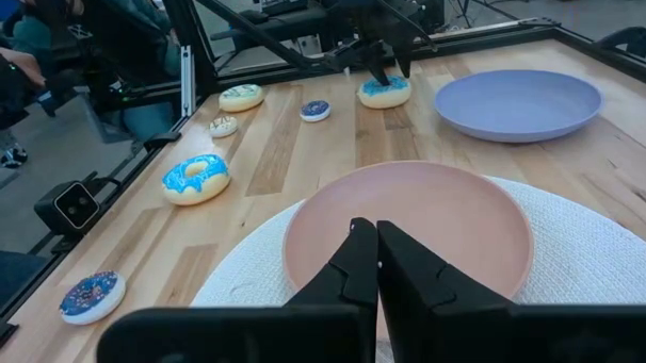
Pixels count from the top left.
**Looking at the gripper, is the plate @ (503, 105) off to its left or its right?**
For the plate @ (503, 105), it's right.

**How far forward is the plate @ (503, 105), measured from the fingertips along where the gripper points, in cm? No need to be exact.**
Looks like 38 centimetres.

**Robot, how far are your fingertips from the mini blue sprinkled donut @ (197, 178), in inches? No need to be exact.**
roughly 14 inches

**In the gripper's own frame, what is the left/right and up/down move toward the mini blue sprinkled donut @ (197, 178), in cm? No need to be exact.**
The gripper should go 18 centimetres left and 9 centimetres down.

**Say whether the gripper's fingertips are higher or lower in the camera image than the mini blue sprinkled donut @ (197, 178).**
In the camera image, the gripper's fingertips appear lower than the mini blue sprinkled donut @ (197, 178).

